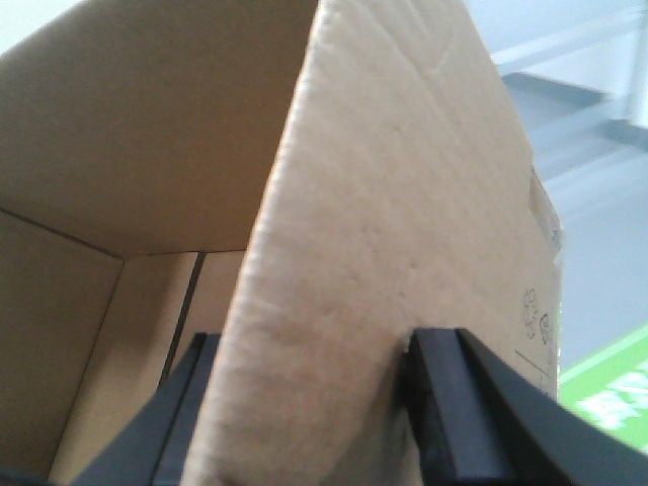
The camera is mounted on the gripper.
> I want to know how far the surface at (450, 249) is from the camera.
12.8 cm
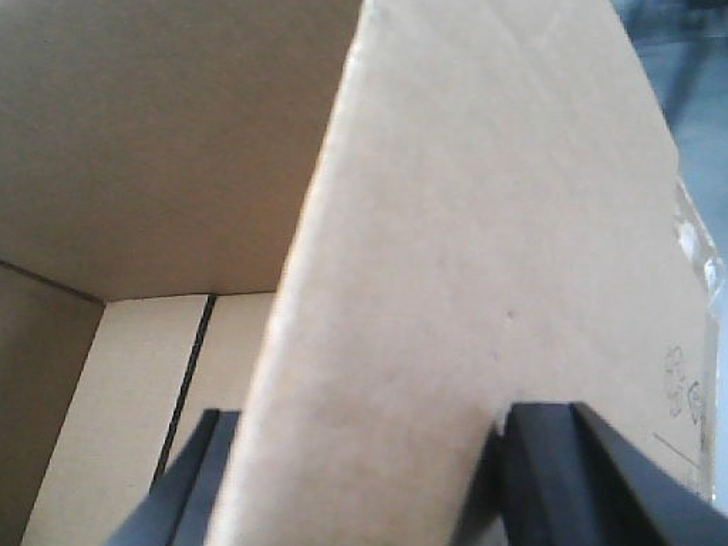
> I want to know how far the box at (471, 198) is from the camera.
10.8 cm
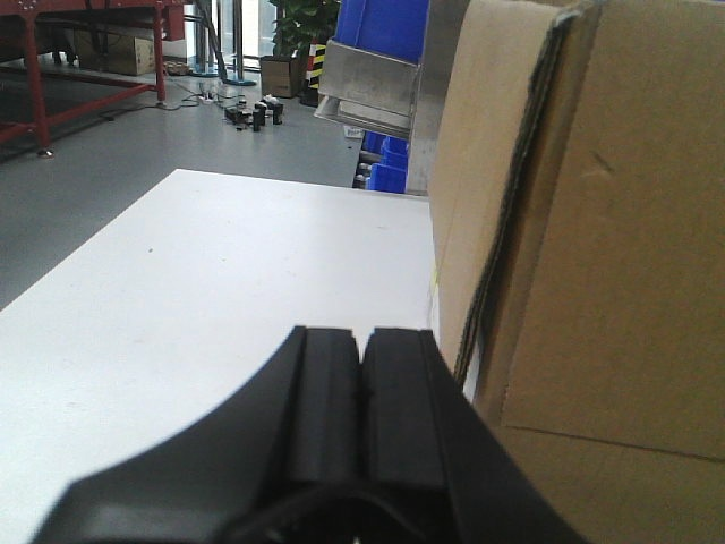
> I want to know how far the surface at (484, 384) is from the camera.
21.5 cm
